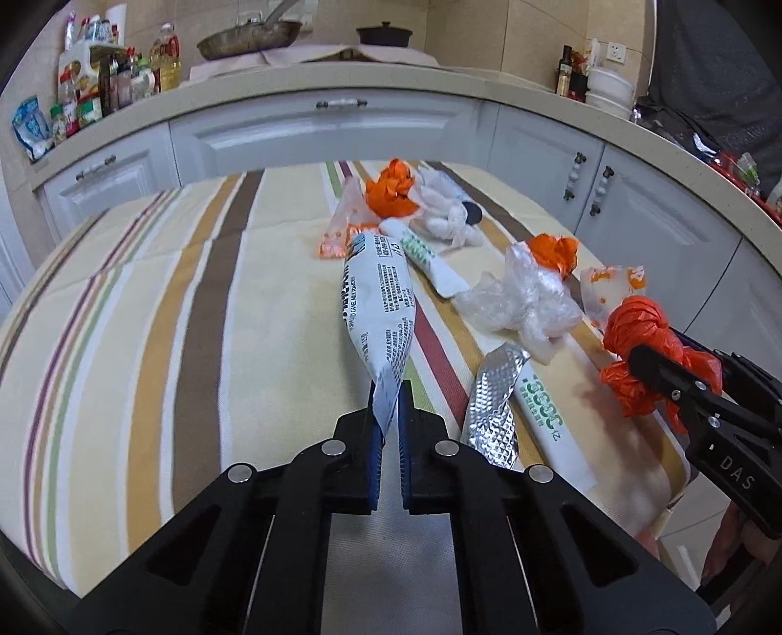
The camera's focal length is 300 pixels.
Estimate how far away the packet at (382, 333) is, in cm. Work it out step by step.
Physical size ≈ 2.5 cm
Edges: (350, 336), (413, 332)
Size in the image = √((413 − 350)² + (336 − 332)²) = 63 px
Distance from the camera = focal length × physical size / size in the image = 300 × 2.5 / 63 = 11.9 cm
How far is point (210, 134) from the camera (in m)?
0.47
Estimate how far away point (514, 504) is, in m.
0.06
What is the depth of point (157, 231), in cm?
25.9
